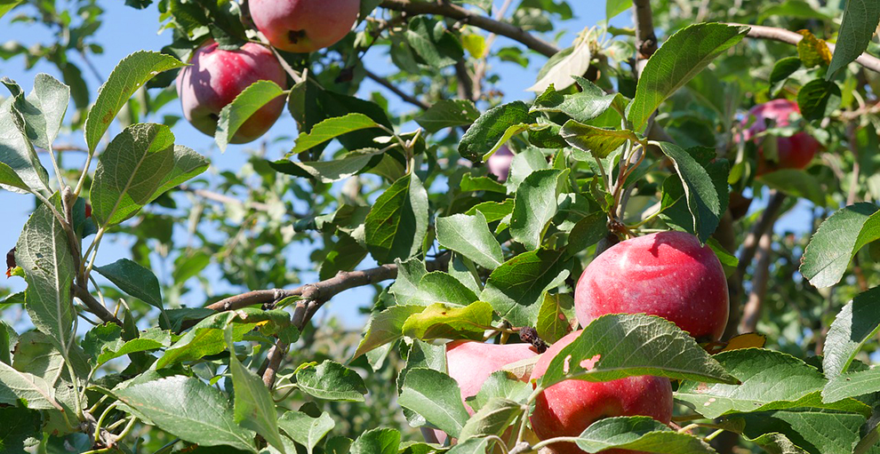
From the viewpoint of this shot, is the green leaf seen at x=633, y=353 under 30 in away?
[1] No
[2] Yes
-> [2] Yes
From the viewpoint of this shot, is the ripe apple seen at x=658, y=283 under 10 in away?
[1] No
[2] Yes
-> [1] No
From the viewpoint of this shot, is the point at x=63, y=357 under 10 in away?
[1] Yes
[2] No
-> [2] No
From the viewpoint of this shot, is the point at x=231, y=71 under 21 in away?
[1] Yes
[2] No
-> [2] No
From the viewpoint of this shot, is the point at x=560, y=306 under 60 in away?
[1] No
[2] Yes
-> [2] Yes
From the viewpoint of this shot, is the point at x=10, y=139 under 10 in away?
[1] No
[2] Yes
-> [1] No
